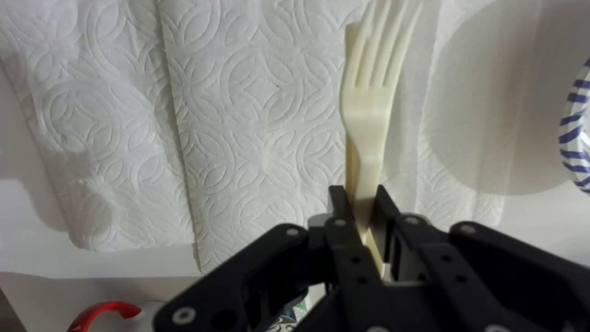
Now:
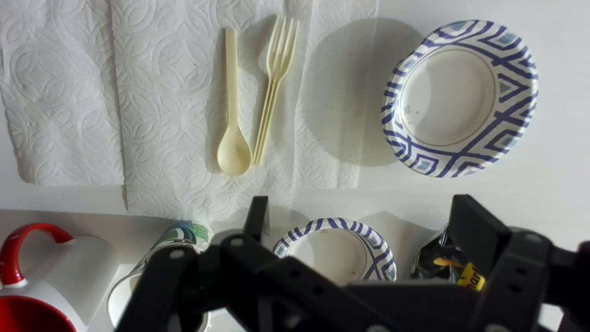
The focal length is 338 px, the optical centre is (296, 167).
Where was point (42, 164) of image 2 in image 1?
[96, 228]
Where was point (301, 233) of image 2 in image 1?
hidden
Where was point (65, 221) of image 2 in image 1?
[131, 288]
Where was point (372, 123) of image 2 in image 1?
[527, 138]
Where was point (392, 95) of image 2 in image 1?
[584, 99]
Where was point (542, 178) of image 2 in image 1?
out of view
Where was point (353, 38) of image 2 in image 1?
[506, 20]
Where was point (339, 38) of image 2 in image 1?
[485, 22]
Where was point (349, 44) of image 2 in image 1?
[500, 30]
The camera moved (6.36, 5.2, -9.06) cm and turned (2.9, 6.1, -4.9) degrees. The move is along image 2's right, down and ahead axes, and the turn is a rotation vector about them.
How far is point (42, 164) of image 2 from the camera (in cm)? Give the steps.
Same point in image 1: (96, 228)
Lens distortion: small
Corrected for the turn = (96, 228) rotated by (-2.9, -6.1, 4.9) degrees = (36, 231)
Shift in y = 231 - 164 = 67 px
Pixels from centre = 231 - 167 = 64 px
Depth = (focal length * move down - pixels from centre * move ahead) / shift = (338 * 5.2 - 64 * (-9.06)) / 67 = (1757.6 - (-579.84)) / 67 = 2337.44 / 67 = 34.9 cm
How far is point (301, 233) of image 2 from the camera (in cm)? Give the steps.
Same point in image 1: hidden, so can't triangulate
Estimated depth: about 36.2 cm
